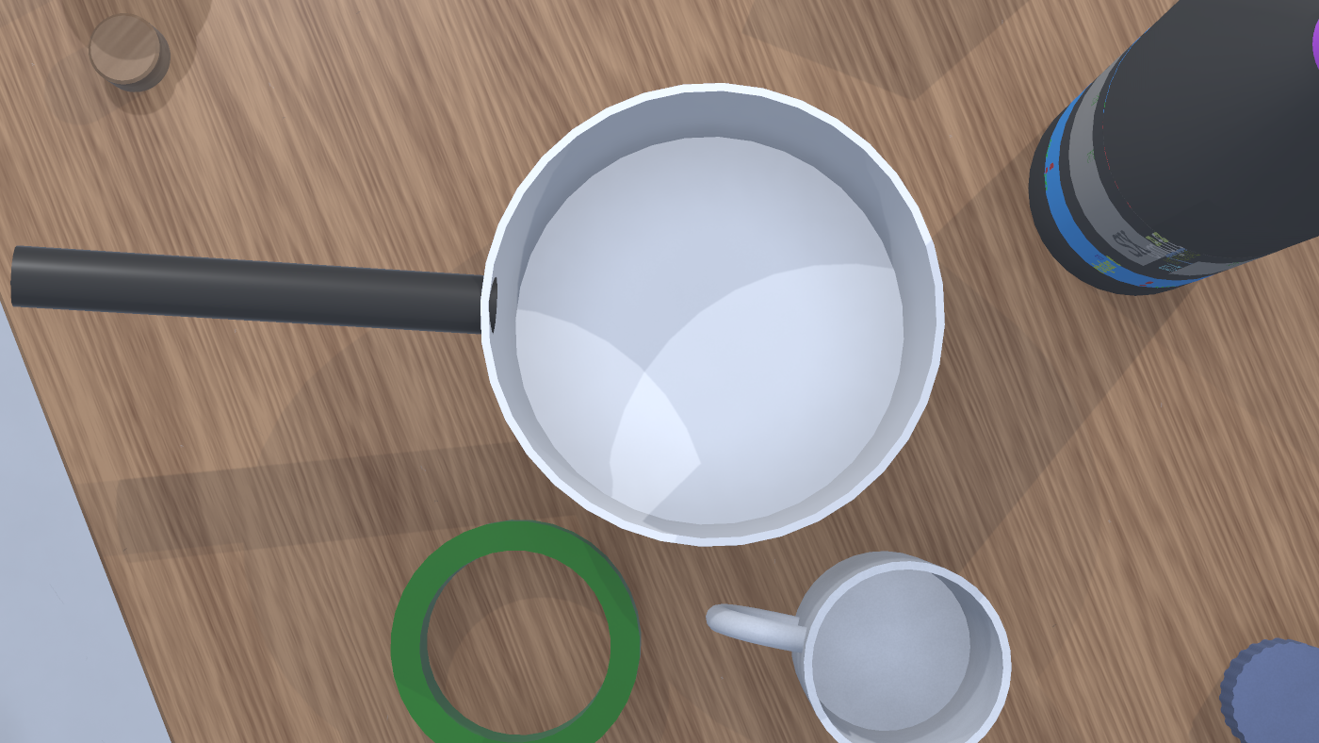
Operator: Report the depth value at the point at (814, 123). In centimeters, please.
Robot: 78.4 centimeters
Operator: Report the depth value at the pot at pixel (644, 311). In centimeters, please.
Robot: 86.0 centimeters
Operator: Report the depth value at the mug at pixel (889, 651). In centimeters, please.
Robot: 85.2 centimeters
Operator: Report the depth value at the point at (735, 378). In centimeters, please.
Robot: 85.8 centimeters
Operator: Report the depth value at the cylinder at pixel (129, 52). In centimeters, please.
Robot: 85.1 centimeters
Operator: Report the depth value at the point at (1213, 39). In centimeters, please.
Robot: 61.1 centimeters
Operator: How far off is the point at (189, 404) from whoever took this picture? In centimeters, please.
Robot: 86.5 centimeters
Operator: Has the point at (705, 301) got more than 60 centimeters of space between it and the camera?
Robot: Yes
